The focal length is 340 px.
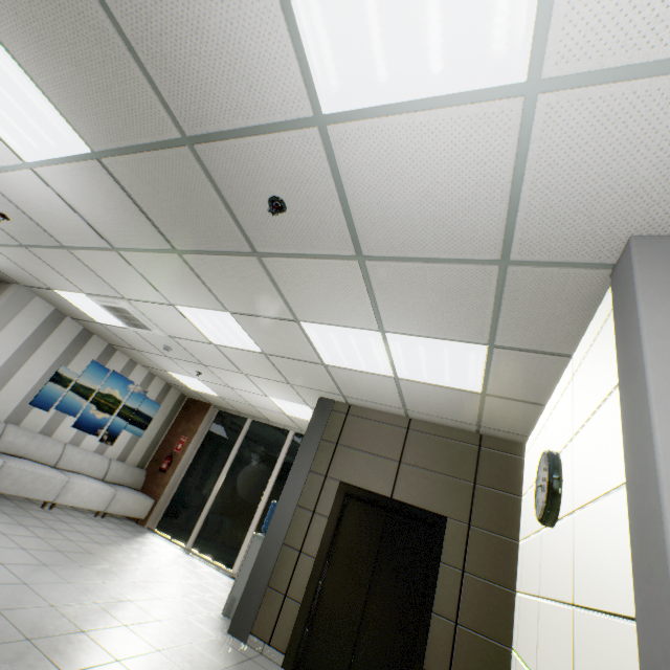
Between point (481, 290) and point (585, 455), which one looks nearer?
point (585, 455)

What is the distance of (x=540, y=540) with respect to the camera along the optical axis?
2902mm

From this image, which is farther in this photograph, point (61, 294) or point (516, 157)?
point (61, 294)

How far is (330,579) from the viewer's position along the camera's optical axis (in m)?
4.35

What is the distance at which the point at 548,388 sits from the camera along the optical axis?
3.22 m

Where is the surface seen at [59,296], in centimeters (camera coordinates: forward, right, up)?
(607, -500, 69)

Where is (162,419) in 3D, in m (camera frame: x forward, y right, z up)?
(9.44, -4.85, -2.37)

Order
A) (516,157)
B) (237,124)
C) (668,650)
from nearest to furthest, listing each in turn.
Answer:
(668,650), (516,157), (237,124)

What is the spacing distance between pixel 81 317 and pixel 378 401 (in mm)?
6164

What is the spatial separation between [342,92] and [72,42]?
1.63 meters

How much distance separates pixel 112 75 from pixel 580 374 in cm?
363

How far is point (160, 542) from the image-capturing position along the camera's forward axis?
7.32m

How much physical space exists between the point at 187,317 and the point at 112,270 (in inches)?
42.4

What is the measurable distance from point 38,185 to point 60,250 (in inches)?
53.0

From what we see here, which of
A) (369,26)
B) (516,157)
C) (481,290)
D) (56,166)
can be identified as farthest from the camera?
(56,166)

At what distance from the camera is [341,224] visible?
2.37m

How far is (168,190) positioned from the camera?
2.69m

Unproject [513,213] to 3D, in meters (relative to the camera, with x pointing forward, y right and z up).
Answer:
(1.89, 1.01, 0.69)

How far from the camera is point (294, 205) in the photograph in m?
2.37

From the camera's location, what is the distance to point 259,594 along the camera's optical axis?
436 cm

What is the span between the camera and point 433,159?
5.83 feet

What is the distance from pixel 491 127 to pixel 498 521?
4.33 m

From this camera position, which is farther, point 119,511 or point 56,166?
point 119,511
